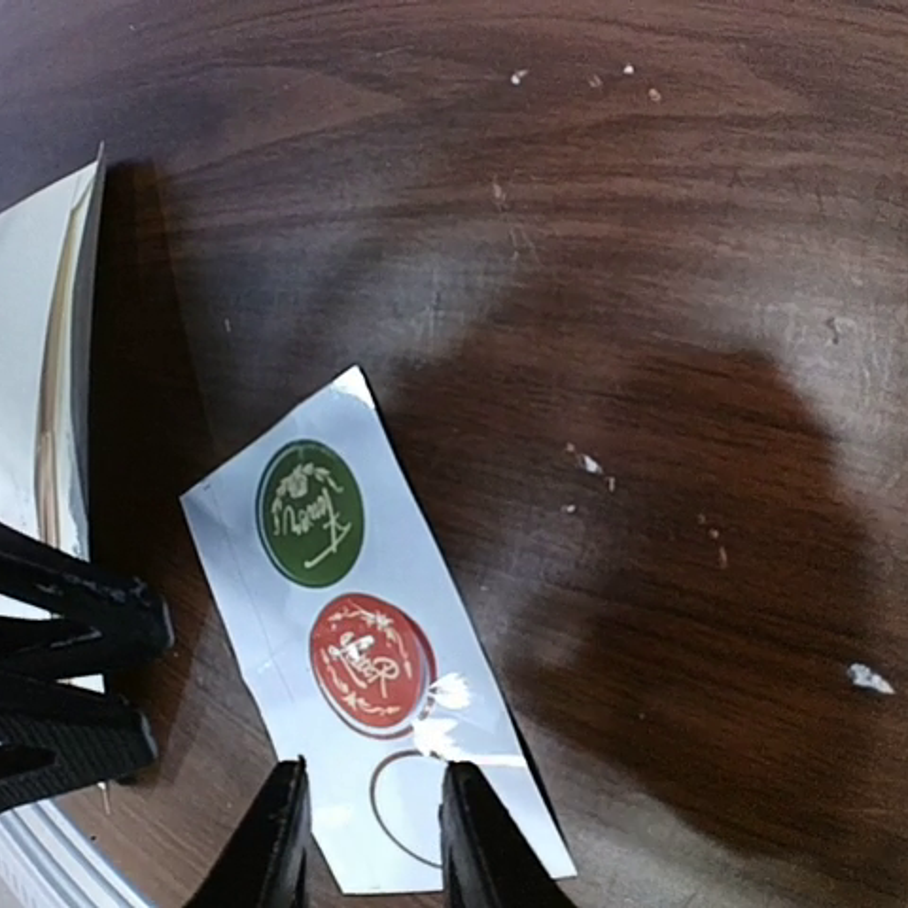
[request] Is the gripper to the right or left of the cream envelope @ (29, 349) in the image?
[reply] right
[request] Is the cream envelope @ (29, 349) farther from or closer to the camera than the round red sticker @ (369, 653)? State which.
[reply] farther
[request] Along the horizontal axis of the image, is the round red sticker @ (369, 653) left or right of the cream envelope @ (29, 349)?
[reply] right
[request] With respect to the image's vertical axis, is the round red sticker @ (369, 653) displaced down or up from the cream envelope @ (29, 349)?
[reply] down
